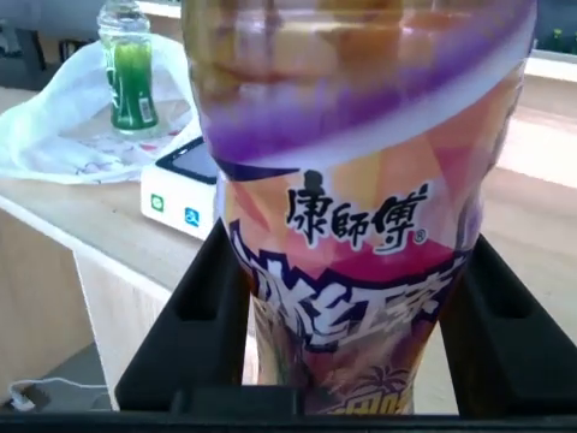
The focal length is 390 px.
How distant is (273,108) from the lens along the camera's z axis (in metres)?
0.061

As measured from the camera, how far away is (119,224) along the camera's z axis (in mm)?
415

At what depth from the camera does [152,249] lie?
0.381 m

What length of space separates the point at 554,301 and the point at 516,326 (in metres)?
0.331

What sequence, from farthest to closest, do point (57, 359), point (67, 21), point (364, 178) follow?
point (57, 359) > point (67, 21) > point (364, 178)

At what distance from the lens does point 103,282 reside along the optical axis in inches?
15.12

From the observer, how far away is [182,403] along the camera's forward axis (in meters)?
0.062

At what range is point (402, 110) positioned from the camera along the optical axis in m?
0.058

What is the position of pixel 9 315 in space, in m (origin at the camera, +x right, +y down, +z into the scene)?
(-0.796, 0.284, 1.169)

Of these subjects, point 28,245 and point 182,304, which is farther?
point 28,245

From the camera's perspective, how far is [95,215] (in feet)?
1.402

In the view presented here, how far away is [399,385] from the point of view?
102 millimetres

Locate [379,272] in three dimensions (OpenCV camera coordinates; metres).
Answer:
(0.018, 0.011, 0.076)

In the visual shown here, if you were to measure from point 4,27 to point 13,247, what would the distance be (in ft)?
1.834

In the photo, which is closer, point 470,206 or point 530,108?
point 470,206

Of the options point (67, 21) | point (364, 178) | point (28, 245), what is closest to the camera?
point (364, 178)

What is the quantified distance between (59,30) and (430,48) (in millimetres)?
993

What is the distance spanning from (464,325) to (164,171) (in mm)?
345

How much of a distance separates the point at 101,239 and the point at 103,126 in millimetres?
303

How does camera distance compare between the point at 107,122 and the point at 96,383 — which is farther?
the point at 96,383

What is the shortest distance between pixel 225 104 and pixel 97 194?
1.474 feet

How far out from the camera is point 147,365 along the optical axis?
71mm

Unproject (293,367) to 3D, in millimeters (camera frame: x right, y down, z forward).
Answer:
(2, 37, 97)
